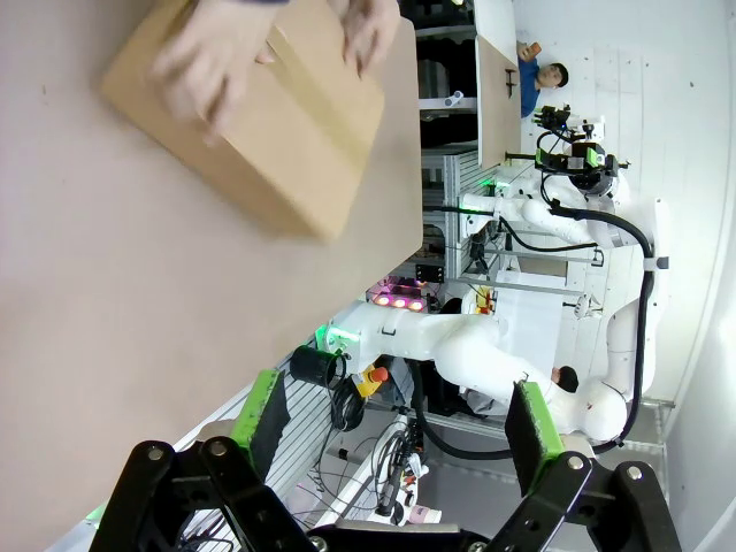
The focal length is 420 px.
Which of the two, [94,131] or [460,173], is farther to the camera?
[460,173]

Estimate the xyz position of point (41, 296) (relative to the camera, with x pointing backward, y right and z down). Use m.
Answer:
(-0.309, -0.307, 0.013)

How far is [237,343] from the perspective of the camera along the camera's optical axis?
559 mm

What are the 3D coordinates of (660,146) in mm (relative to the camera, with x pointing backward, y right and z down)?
(-2491, 2207, -1022)

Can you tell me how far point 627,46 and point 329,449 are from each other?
3269 mm

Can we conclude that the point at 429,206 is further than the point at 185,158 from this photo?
Yes

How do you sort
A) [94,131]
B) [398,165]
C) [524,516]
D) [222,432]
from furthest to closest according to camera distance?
[398,165] > [94,131] > [222,432] > [524,516]

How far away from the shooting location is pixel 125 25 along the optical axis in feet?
1.07

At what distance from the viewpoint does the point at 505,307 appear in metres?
2.10

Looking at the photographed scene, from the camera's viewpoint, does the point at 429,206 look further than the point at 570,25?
No

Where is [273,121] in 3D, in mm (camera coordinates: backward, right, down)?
(-422, -103, -174)

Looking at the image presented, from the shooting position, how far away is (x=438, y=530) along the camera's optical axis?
0.08 metres

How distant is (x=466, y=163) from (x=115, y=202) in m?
1.73

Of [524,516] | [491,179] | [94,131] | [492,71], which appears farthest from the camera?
[491,179]

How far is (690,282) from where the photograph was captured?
268.5cm

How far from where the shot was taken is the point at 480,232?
2111mm

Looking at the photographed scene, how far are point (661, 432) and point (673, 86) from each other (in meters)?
2.97

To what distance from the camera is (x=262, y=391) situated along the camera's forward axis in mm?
122

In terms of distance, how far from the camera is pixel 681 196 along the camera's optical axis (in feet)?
8.30

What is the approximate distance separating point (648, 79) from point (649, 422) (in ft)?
9.62

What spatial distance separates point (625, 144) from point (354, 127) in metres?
2.98

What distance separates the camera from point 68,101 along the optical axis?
0.30 meters

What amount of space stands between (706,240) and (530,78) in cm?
188.8
